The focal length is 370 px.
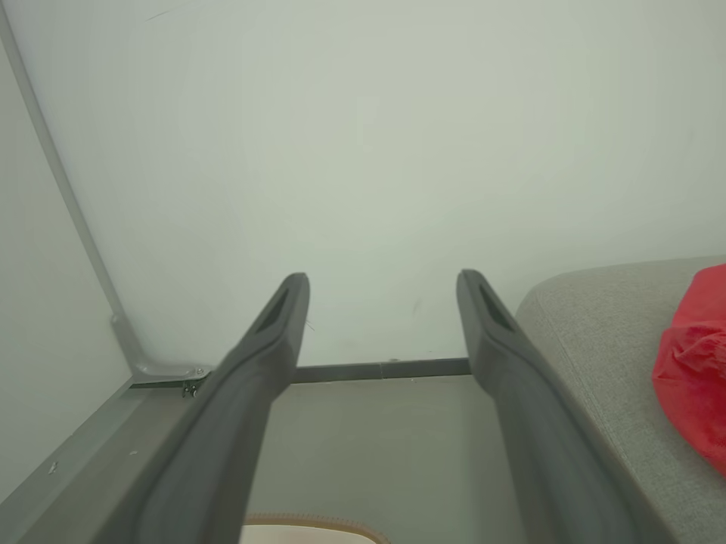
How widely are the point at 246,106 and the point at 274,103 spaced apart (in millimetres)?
57

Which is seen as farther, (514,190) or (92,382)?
(92,382)

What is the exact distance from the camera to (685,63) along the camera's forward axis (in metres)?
0.590

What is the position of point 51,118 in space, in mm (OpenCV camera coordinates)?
(-676, -335, 820)

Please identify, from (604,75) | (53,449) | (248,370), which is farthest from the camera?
(53,449)

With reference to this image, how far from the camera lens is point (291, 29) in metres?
0.679

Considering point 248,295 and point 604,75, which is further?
point 248,295

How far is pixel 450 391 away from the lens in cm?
87.5

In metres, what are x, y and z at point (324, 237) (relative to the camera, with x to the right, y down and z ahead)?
(-0.081, -0.075, 0.825)

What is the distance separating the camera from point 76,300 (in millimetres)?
864

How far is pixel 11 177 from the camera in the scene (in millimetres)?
760

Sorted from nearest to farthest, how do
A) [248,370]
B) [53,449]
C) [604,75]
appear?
[248,370]
[604,75]
[53,449]

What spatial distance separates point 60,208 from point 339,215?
65.4cm

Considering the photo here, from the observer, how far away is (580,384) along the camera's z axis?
1.177 ft

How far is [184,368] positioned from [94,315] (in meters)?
0.251

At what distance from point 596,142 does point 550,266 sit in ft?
0.787

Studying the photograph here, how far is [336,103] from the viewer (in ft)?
2.347

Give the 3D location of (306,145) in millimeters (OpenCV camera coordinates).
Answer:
(-109, -247, 755)

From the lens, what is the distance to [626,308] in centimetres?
41.5

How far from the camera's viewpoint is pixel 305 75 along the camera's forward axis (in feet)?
2.315

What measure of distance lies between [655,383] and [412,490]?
0.496 m

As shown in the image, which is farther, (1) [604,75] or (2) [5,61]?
(2) [5,61]

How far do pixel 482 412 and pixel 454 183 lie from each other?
49.0cm
